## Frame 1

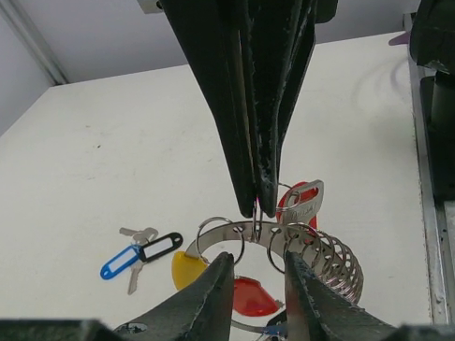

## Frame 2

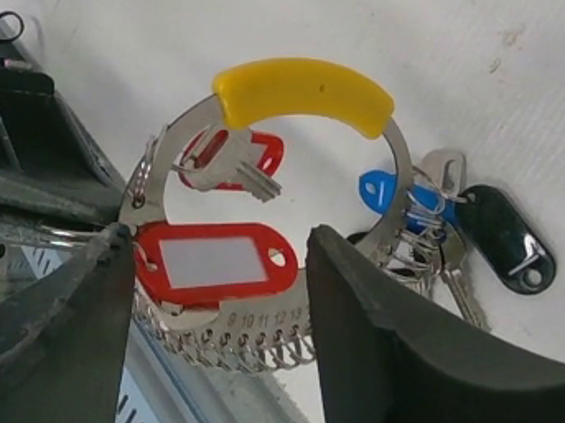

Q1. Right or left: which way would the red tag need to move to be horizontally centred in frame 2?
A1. Right.

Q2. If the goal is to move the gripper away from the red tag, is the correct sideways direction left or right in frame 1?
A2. Left.

